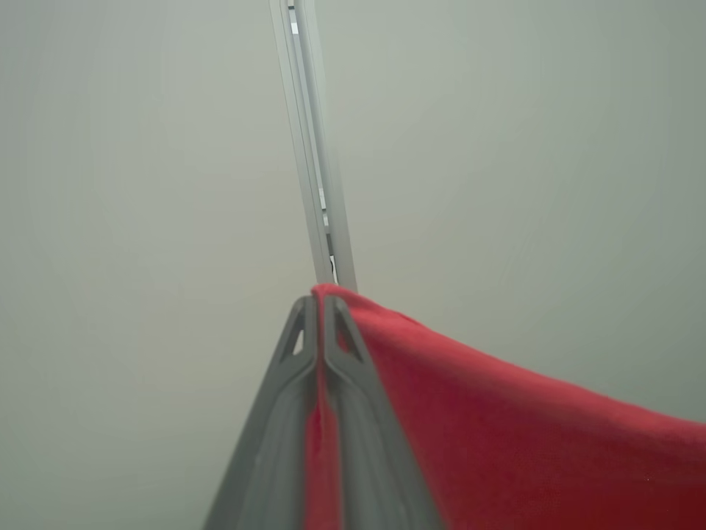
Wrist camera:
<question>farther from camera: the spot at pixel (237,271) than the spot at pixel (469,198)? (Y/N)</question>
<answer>N</answer>
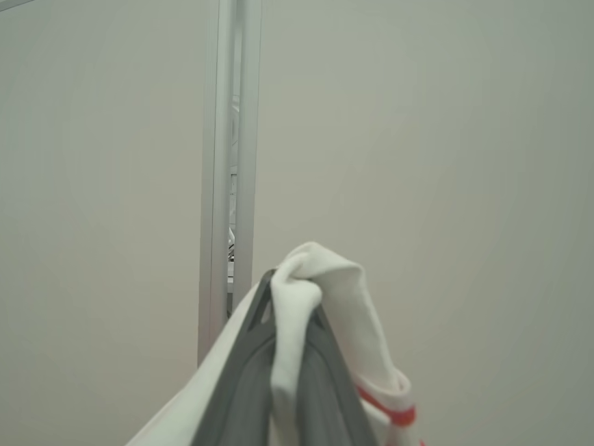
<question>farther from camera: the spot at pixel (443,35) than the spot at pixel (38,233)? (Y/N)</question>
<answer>N</answer>
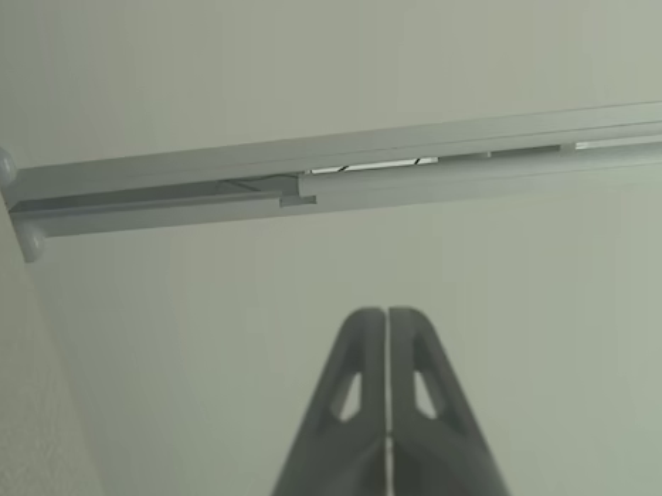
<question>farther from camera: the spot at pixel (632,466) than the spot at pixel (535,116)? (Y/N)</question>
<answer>Y</answer>
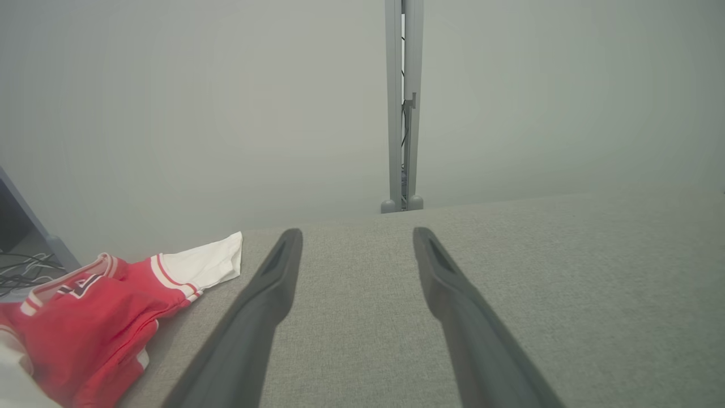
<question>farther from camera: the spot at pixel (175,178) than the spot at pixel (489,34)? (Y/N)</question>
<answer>Y</answer>
